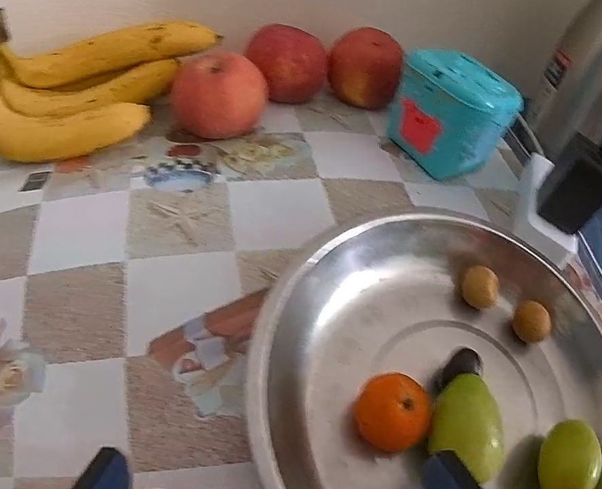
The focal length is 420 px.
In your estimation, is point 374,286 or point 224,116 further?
point 224,116

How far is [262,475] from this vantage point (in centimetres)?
14.4

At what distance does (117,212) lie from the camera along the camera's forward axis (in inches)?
10.14

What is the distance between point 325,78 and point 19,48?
1.016 feet

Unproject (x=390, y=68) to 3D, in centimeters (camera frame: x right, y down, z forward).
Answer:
(8.1, -16.3, 35.1)

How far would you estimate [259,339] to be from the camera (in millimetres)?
181

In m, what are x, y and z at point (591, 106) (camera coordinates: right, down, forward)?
(0.295, -0.160, 0.338)

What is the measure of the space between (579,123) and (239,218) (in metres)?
0.361

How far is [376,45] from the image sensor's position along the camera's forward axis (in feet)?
1.152

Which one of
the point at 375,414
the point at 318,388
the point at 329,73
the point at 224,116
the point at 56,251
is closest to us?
the point at 375,414

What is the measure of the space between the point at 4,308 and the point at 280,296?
170 mm

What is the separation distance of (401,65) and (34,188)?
323 mm

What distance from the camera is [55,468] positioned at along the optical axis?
156 mm

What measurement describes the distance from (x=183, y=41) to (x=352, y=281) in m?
0.246

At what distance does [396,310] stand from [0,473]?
0.241 meters

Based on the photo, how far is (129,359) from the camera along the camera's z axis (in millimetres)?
199

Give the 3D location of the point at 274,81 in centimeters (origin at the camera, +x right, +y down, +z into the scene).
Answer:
(-2.0, -14.2, 34.2)

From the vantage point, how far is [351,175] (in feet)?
1.022

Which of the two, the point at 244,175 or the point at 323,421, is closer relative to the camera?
the point at 323,421

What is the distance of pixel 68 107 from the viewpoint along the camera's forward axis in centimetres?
29.4

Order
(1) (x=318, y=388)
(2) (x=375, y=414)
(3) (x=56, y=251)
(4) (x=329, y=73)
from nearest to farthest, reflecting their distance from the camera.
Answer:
1. (2) (x=375, y=414)
2. (1) (x=318, y=388)
3. (3) (x=56, y=251)
4. (4) (x=329, y=73)

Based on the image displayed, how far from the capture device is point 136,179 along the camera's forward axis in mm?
279
